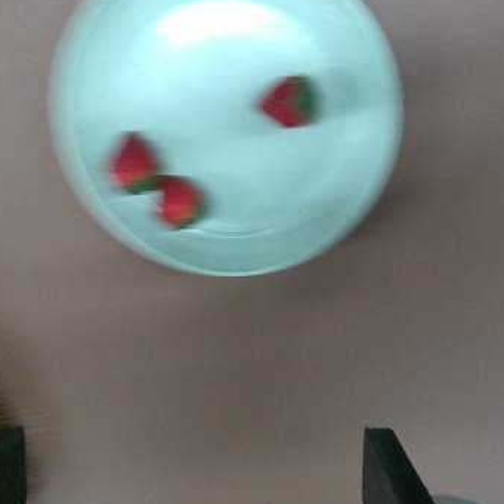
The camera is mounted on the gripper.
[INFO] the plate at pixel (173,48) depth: 34.2 centimetres.
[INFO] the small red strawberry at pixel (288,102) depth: 31.8 centimetres.
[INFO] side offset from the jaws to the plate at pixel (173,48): 2.5 centimetres left.
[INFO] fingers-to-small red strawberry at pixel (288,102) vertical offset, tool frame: 11.5 centimetres up.
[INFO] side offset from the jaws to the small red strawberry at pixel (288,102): 4.1 centimetres right.
